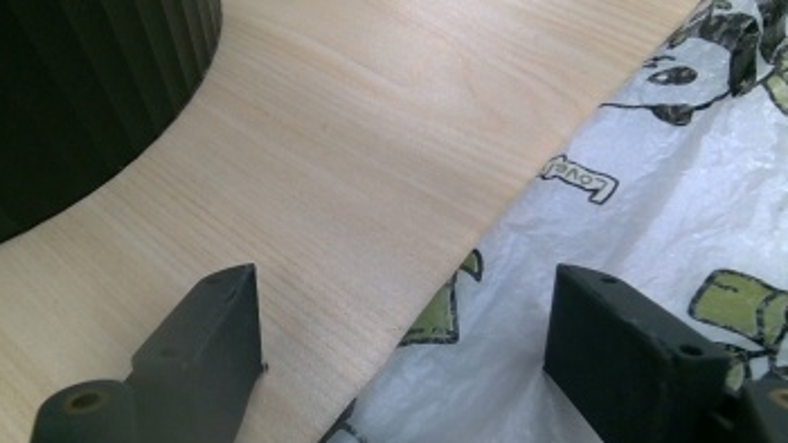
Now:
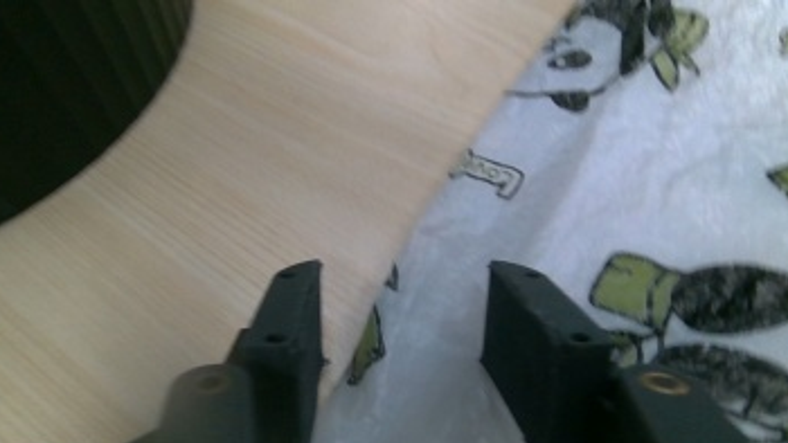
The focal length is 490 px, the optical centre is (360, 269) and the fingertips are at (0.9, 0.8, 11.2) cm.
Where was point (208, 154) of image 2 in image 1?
[228, 177]
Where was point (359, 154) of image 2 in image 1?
[388, 185]
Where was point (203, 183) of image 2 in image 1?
[221, 208]
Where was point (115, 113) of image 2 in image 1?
[135, 133]
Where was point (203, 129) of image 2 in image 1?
[225, 152]
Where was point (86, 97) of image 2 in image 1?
[106, 114]
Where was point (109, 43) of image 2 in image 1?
[134, 60]
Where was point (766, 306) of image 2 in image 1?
out of view
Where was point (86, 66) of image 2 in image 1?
[108, 82]
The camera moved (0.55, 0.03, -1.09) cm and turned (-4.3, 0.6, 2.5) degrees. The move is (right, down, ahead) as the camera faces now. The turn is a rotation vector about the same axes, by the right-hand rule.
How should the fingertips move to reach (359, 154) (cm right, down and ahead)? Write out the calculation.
Same point in image 1: (388, 185)
Lens distortion: small
Without the rotation = (388, 185) rotated by (4.3, -0.6, -2.5) degrees = (379, 146)
Parallax in x = 379 - 359 = 20 px
Pixels from centre = 379 - 360 = 19 px
Depth = (focal length * move right - pixels from centre * move ahead) / parallax = (490 * 0.55 - 19 * (-1.09)) / 20 = (269.5 - (-20.71)) / 20 = 290.21 / 20 = 14.5 cm
Right of the camera = (x - centre x) * depth / focal length = (359 - 360) * 14.5 / 490 = 0.0 cm
Down from the camera = (y - centre y) * depth / focal length = (154 - 269) * 14.5 / 490 = -3.4 cm
Offset = (right, down, depth) - fingertips = (0.0, -3.4, 14.5) - (0.9, 0.8, 11.2) = (-0.9, -4.2, 3.3) cm
Would closing now pinch that exact spot? no
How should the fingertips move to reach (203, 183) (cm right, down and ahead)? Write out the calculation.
Same point in image 1: (221, 208)
Lens distortion: small
Without the rotation = (221, 208) rotated by (4.3, -0.6, -2.5) degrees = (210, 176)
Parallax in x = 210 - 203 = 7 px, too small to triangulate
Estimated depth ~ 14.2 cm
Right of the camera = (x - centre x) * depth / focal length = (203 - 360) * 14.2 / 490 = -4.5 cm
Down from the camera = (y - centre y) * depth / focal length = (183 - 269) * 14.2 / 490 = -2.5 cm
Offset = (right, down, depth) - fingertips = (-4.5, -2.5, 14.2) - (0.9, 0.8, 11.2) = (-5.4, -3.3, 3.0) cm
Would closing now pinch that exact spot? no
